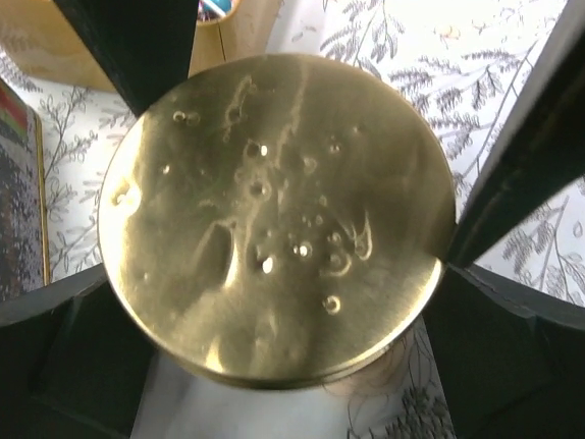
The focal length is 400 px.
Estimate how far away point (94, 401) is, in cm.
9.3
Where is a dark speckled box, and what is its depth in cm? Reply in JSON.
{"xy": [12, 248], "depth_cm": 12.6}
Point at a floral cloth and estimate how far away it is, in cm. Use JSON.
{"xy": [451, 25], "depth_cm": 20.6}
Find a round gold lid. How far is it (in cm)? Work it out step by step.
Pixel: (277, 214)
Edge pixels: (156, 341), (400, 96)
Size in the image = √((400 - 156)² + (341 - 96)²) = 346 px
Physical size ≈ 7.7 cm
Depth = focal length × physical size / size in the image = 400 × 7.7 / 346 = 8.9 cm
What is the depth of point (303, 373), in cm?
7.5
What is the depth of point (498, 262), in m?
0.154
